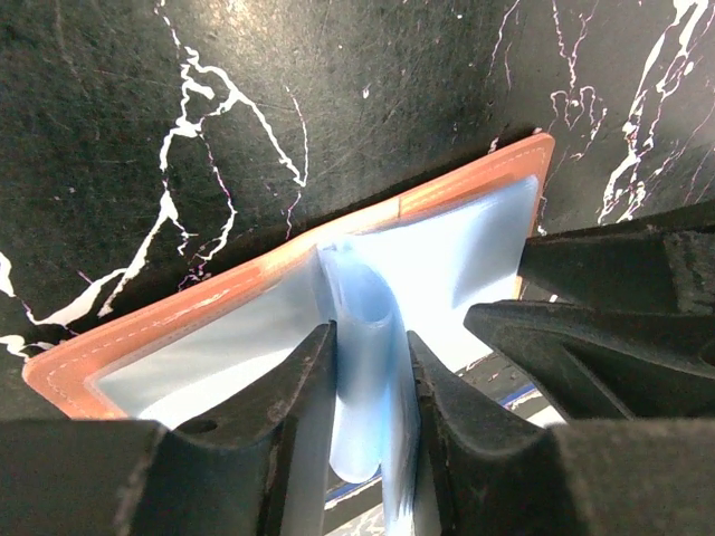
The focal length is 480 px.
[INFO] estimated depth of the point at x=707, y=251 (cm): 12.7
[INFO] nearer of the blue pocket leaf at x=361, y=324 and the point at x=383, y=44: point at x=383, y=44
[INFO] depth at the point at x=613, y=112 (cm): 16.6
